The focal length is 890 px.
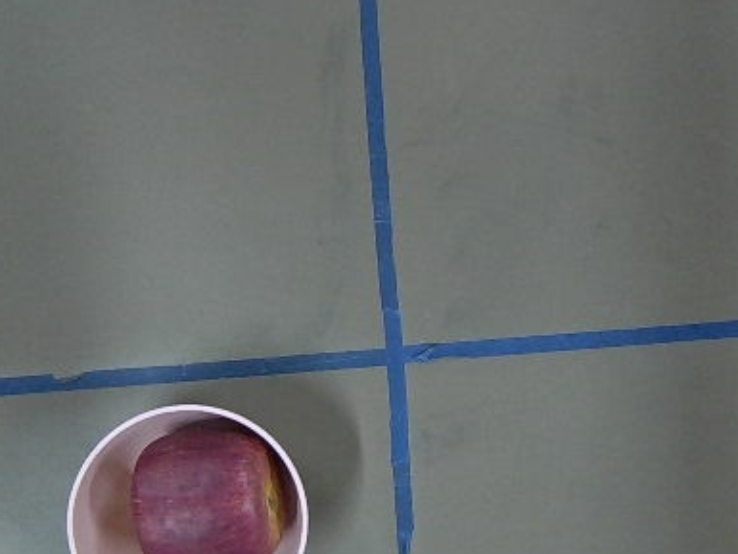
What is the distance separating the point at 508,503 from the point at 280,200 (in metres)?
0.21

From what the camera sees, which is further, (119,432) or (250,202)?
(250,202)

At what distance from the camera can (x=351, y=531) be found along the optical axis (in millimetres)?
504

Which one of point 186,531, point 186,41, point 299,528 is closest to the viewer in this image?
point 186,531

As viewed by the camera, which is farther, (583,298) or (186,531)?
(583,298)

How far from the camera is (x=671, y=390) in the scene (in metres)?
0.50

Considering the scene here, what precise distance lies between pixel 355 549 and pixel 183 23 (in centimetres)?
30.9

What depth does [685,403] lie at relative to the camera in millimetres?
503

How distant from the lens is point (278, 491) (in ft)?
1.51

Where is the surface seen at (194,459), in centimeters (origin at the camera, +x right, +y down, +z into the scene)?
(-8.6, 9.0, 44.2)

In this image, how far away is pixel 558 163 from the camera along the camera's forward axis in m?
0.50

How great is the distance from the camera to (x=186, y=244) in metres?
0.50

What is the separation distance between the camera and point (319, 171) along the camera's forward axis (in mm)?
502

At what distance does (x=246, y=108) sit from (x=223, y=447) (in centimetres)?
18.7

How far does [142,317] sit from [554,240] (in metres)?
0.23

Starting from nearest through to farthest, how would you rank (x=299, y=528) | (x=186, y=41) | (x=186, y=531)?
(x=186, y=531)
(x=299, y=528)
(x=186, y=41)

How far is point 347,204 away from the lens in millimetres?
502

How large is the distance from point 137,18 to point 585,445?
1.136 feet

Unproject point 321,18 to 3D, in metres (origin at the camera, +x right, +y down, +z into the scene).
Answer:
(-0.026, -0.143, 0.501)

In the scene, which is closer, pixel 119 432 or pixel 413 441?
pixel 119 432

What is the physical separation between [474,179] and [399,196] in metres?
0.04

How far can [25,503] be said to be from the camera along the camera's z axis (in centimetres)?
50.4

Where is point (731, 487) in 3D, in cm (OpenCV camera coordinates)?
(21.1, 12.3, 50.3)
